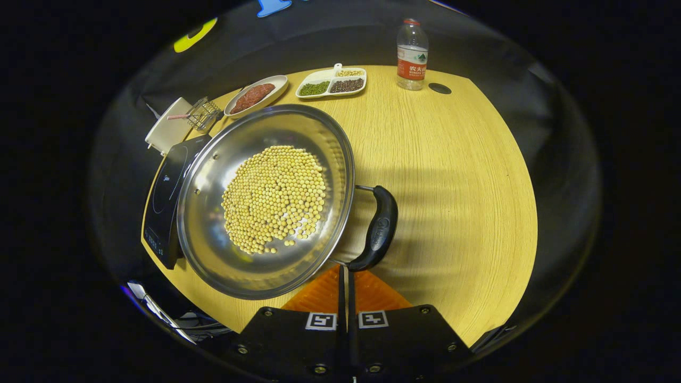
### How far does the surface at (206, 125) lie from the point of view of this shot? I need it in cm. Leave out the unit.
35.0

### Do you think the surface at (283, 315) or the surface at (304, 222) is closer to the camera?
surface at (283, 315)

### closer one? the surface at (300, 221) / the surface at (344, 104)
surface at (300, 221)

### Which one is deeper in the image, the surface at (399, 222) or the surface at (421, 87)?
surface at (421, 87)

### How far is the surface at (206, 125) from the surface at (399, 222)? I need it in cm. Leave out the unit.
57.3

